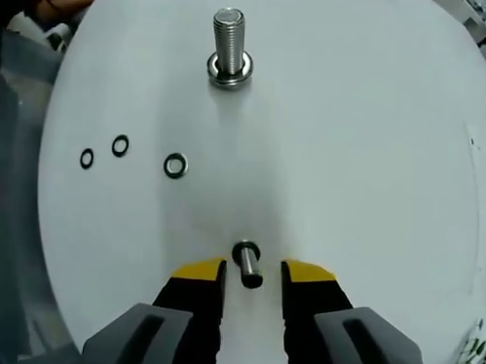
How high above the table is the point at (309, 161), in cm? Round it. 0
